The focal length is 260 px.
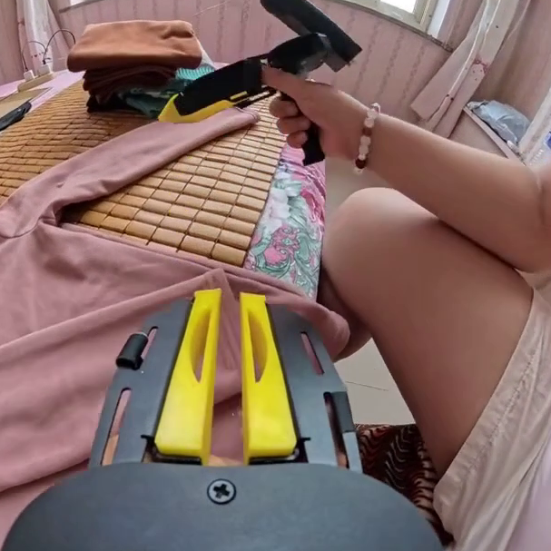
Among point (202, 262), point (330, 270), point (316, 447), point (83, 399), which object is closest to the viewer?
point (316, 447)

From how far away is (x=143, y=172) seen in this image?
0.321 m

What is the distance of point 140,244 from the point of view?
251mm

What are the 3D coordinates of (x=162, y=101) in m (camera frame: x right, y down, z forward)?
(-0.218, -0.372, 0.432)

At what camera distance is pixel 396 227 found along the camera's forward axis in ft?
0.890

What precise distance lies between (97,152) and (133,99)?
18.0cm

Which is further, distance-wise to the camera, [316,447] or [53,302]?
[53,302]

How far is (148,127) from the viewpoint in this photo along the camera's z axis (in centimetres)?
38.6

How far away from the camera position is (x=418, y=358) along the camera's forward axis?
0.758 ft

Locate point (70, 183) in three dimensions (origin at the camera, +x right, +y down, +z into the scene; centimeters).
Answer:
(-28.5, -13.8, 27.5)

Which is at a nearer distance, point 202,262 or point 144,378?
point 144,378

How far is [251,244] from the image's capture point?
0.983 feet

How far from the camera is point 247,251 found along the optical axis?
29.0 centimetres

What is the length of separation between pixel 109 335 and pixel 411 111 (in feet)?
5.337

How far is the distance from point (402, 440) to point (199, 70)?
0.769 meters

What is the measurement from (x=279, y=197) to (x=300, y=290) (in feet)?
0.480

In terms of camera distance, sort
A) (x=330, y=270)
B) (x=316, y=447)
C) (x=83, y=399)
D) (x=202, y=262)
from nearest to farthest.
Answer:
(x=316, y=447) < (x=83, y=399) < (x=202, y=262) < (x=330, y=270)

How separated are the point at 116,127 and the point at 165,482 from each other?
57.4 centimetres

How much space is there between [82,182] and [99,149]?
0.378 ft

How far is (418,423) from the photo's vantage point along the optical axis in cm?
23.4

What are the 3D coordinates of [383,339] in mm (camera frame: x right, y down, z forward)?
(125, 70, 276)

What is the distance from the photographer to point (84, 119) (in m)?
0.411
